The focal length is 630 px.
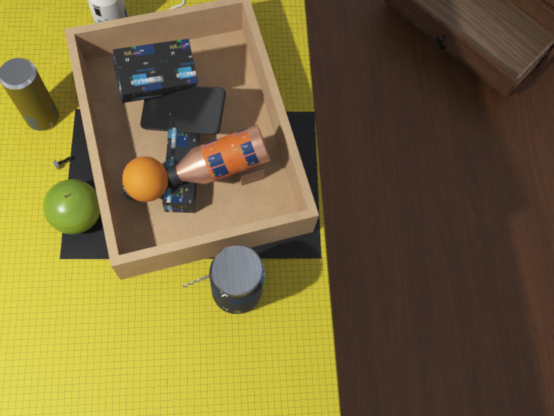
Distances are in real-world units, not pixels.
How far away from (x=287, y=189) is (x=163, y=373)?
33.4cm

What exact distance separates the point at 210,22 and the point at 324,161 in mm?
927

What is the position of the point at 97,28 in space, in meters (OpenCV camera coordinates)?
(-0.284, -0.285, 1.003)

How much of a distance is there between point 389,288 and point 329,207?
0.295m

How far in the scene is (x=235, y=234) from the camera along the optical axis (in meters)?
0.895

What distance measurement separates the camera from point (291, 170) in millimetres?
965

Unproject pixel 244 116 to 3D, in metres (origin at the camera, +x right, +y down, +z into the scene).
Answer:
(-0.054, -0.150, 1.044)

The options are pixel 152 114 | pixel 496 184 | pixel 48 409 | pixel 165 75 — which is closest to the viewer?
pixel 48 409

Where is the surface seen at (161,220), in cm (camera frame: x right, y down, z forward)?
(-17.8, 1.9, 97.2)

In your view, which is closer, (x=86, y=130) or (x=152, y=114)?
(x=86, y=130)

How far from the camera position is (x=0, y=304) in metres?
0.915

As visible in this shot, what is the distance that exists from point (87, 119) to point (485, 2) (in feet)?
5.156

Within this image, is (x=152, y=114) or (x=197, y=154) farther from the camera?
(x=152, y=114)

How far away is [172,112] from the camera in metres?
0.992

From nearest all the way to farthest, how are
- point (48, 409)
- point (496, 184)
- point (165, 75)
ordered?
point (48, 409)
point (165, 75)
point (496, 184)

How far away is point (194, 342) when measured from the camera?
91.2cm

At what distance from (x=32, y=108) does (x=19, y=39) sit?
19.9cm

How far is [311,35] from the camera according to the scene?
2098mm

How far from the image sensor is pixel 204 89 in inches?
38.15

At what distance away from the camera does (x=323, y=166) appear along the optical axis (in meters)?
1.931

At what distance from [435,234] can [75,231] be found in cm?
122.3

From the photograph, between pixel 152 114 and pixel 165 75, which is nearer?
pixel 165 75

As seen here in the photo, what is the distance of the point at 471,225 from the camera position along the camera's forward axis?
74.44 inches
